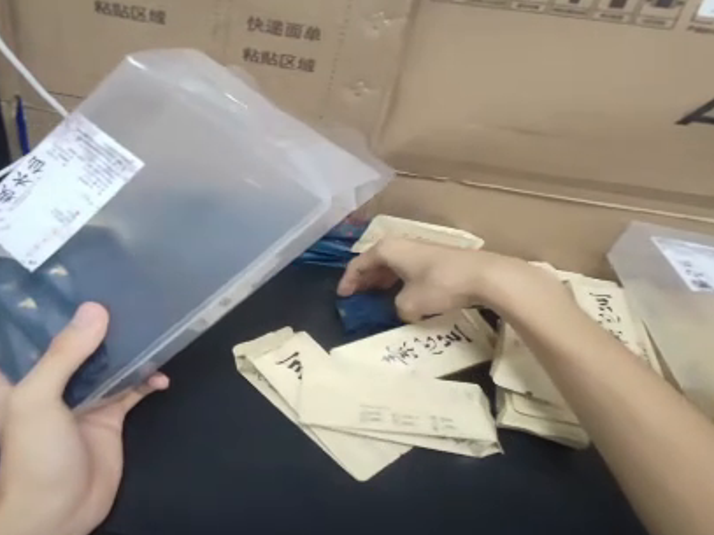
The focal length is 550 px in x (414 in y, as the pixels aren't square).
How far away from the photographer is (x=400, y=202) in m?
0.552

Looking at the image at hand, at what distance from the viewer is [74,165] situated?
0.269m

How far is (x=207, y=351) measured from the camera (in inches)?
16.39

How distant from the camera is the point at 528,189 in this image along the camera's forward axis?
1.736 feet

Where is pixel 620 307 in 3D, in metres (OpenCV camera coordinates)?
(0.225, 0.043, 0.503)

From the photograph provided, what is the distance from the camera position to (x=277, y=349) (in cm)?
39.7

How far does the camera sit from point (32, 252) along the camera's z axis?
28.2 centimetres

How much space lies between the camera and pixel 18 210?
0.281 metres

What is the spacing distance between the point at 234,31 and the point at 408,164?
219 millimetres

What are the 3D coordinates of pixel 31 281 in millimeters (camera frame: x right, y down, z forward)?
(-175, 10, 286)

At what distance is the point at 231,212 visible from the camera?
9.95 inches

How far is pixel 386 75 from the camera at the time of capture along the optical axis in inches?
18.15

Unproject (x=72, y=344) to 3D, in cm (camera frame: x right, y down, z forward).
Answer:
(-13.7, 4.9, 26.0)
